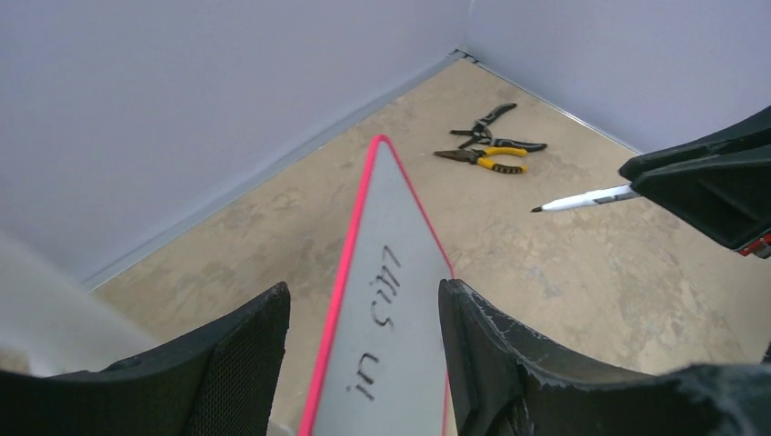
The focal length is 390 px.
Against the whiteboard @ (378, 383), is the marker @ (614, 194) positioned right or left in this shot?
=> right
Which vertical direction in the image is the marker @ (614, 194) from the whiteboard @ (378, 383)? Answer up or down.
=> up
